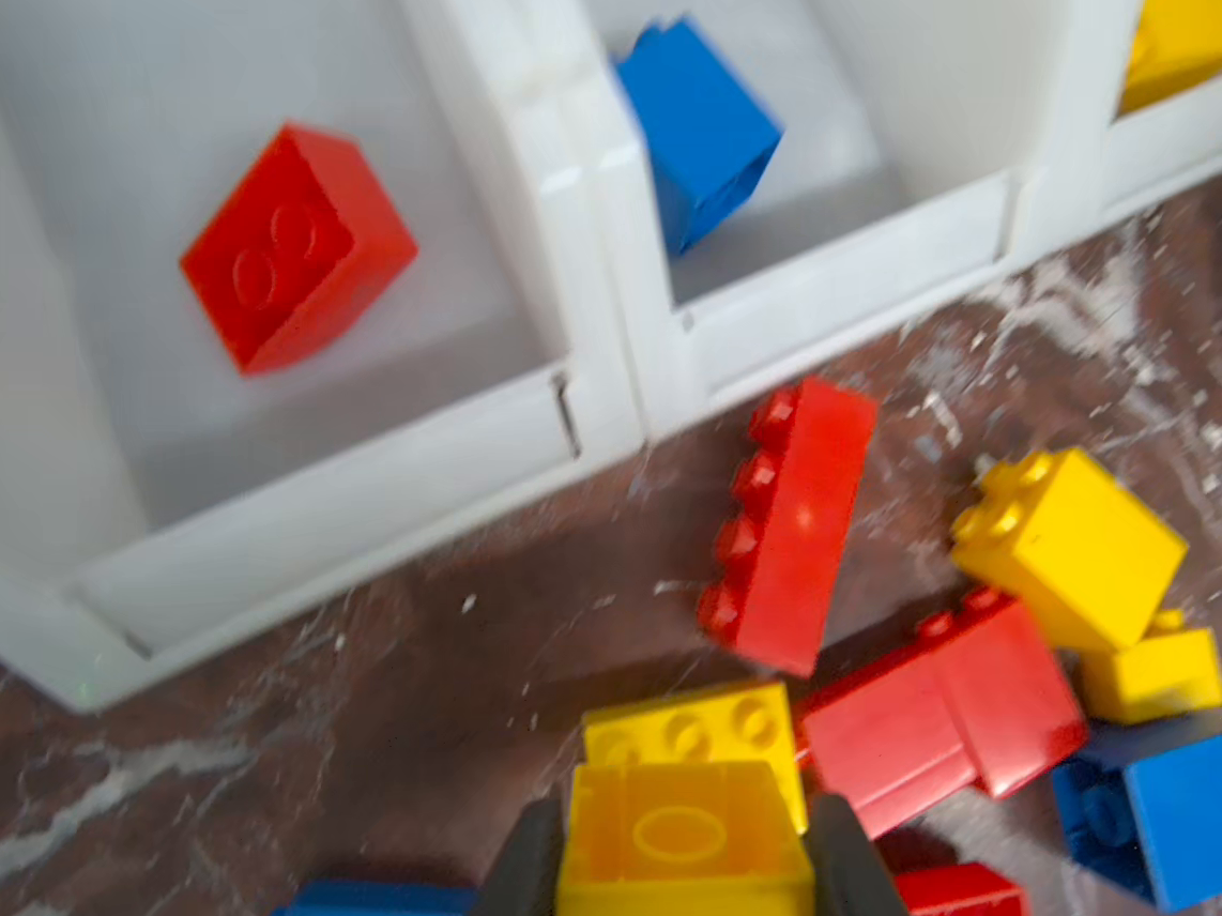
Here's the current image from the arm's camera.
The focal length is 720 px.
Would turning the camera right swing it toward or away from the red brick at (295, 245)?
Away from
To separate the red brick at (295, 245) from the blue brick at (700, 122) by inserting the gripper between them, on which side of the red brick at (295, 245) does it enter in the image, right or left?
Right
Splitting the image with a vertical line between the blue brick at (700, 122) and the yellow cube at (1184, 24), is the yellow cube at (1184, 24) in the left or right part?
Right
Panning which way, right or left, would carry the yellow cube at (1184, 24) out of view before it ever reaches the centre?
Left
